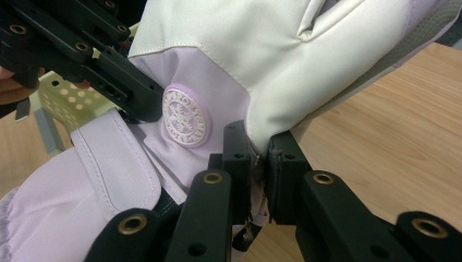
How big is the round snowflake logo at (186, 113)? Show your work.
Physical size ≈ 2.4 cm
Edges: (186, 88), (186, 145)
Size in the image = 145 − 88 = 57 px
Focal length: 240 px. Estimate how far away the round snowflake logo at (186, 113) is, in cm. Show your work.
Distance from the camera = focal length × physical size ÷ size in the image = 240 × 2.4 ÷ 57 = 10.1 cm
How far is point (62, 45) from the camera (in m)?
0.105
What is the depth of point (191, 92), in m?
0.096
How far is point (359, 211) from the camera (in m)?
0.057
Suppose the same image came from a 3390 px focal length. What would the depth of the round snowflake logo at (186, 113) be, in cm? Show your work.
Distance from the camera = focal length × physical size ÷ size in the image = 3390 × 2.4 ÷ 57 = 142.7 cm
